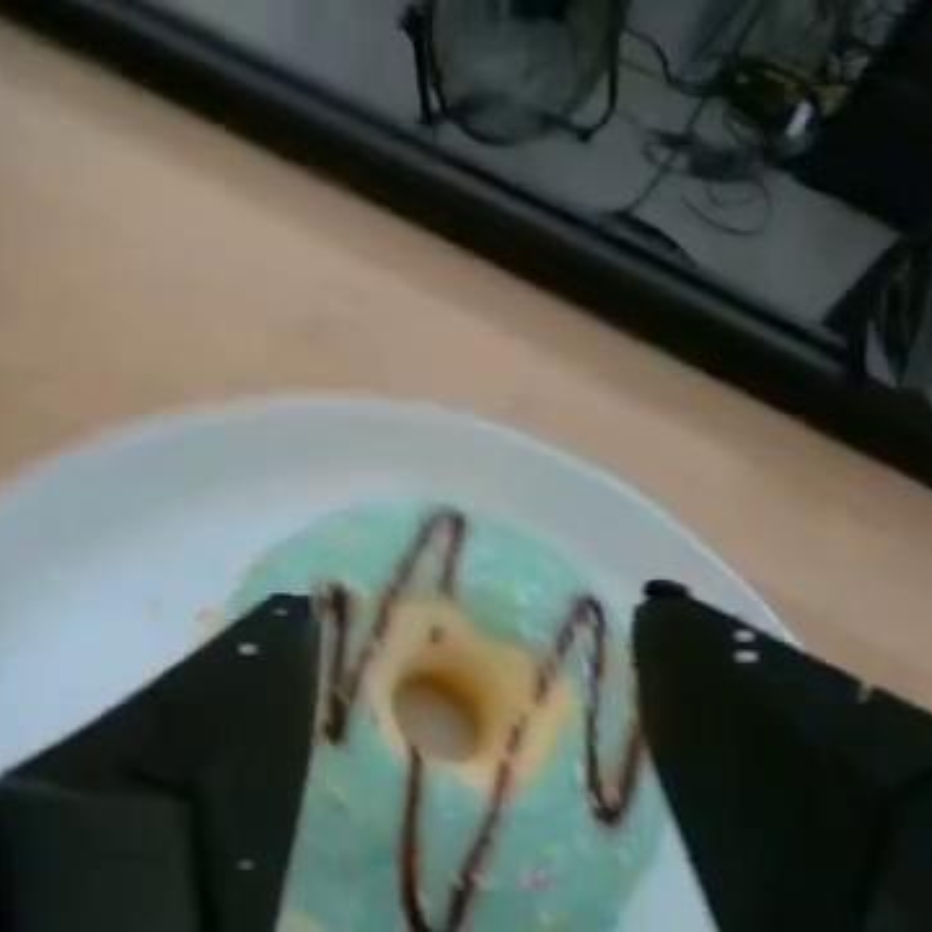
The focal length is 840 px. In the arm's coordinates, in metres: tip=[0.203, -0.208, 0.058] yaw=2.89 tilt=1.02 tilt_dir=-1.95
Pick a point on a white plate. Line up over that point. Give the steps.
White plate: at (58, 583)
Going straight down, the gripper lands at: (408, 723)
Error right in the image ≈ -0.063 m
Error up in the image ≈ 0.025 m
Image right, in the arm's axes = (cos(yaw), sin(yaw)) = (cos(2.89), sin(2.89)) = (-0.969, 0.249)
Image up, in the arm's axes = (-sin(yaw), cos(yaw)) = (-0.249, -0.969)
Move = error right × image right + error up × image up = -0.063 × (-0.969, 0.249) + 0.025 × (-0.249, -0.969) = (0.055, -0.040) m
Target = tip + move = (0.203, -0.208) + (0.055, -0.040) = (0.258, -0.248) m
Distance to move = √(0.055² + (-0.040)²) = 0.068 m
Lined up before the move (within 0.02 m)? 0.068 ≥ 0.02, so no
